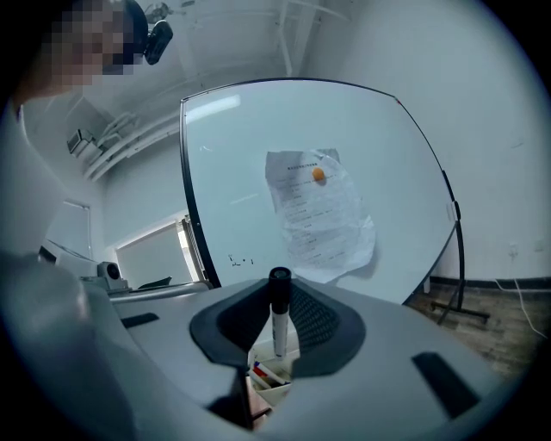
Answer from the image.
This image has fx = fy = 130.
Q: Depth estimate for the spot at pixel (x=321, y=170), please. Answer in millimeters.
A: 286 millimeters.
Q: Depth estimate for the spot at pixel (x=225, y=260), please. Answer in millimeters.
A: 239 millimeters.
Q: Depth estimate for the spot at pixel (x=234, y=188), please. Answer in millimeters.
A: 264 millimeters.
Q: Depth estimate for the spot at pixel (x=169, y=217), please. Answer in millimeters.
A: 1237 millimeters.
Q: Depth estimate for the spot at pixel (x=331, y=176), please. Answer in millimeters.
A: 292 millimeters.
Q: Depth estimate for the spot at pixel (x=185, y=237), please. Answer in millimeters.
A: 1364 millimeters.
